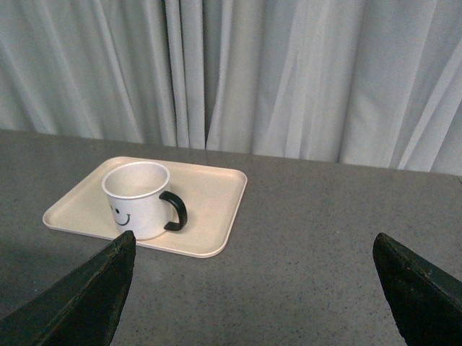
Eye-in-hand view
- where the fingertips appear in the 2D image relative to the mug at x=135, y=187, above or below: Below.
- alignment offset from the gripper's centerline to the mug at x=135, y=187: Left: 16.0 centimeters and down: 17.2 centimeters.
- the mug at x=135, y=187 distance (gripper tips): 38.7 centimeters.
